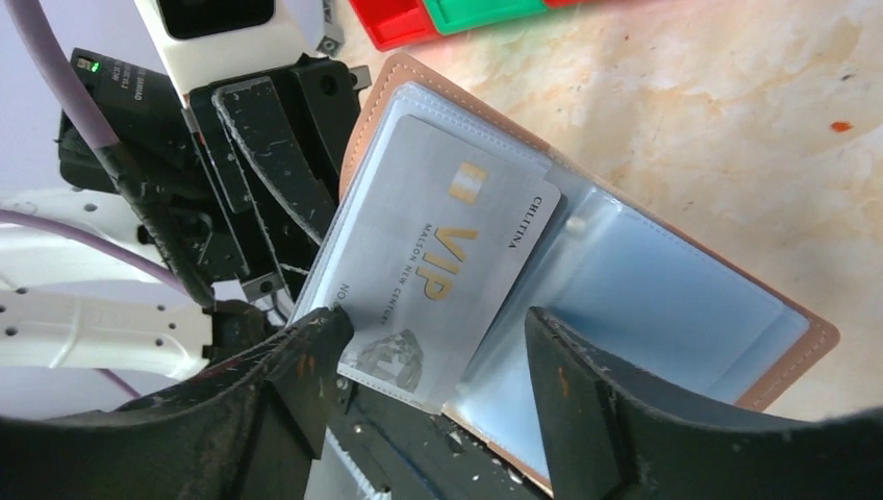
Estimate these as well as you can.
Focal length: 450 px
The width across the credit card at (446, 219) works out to 0.06 m.
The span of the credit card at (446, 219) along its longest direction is 0.08 m.
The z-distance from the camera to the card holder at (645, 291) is 0.13 m.
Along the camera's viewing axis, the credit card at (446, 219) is 0.13 m out.
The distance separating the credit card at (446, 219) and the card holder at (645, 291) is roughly 0.06 m.
